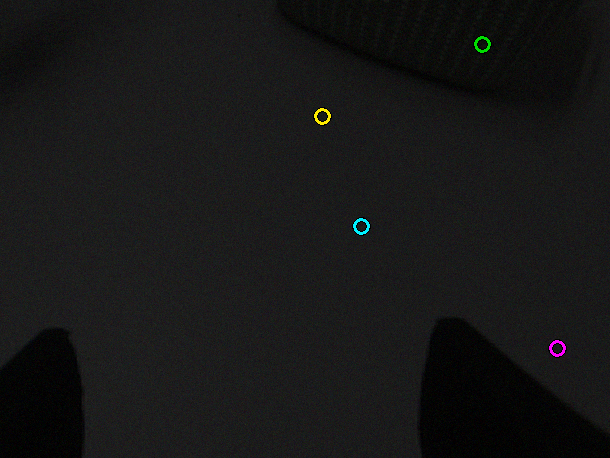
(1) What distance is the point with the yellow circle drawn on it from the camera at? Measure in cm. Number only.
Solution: 47.2
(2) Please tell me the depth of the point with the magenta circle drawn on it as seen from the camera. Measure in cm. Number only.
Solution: 39.6
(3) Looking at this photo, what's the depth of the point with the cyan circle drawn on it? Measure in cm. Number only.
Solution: 42.5
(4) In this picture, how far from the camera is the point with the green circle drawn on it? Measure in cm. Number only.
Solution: 46.7
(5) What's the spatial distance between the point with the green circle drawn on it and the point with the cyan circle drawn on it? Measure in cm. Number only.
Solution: 13.8
